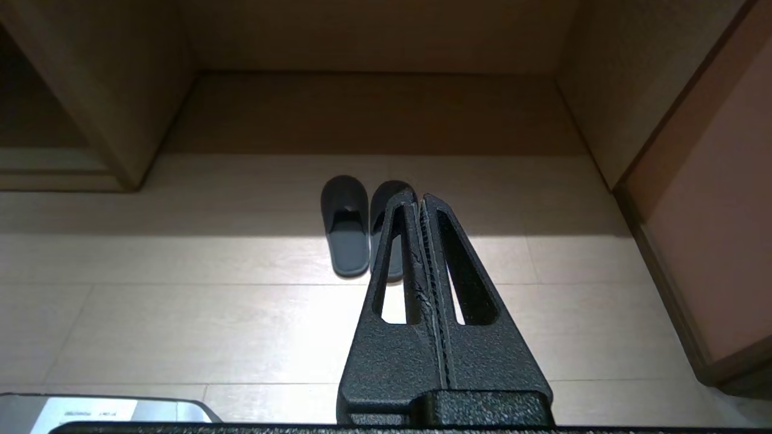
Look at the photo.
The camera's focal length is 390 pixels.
**Question:** What's the grasp width for the slipper at (344, 193)? Reply in plain English.
**Answer:** Best guess: 93 millimeters.

**Question:** the depth at the slipper at (344, 193)? Reply in plain English.
**Answer:** Close to 908 millimeters.

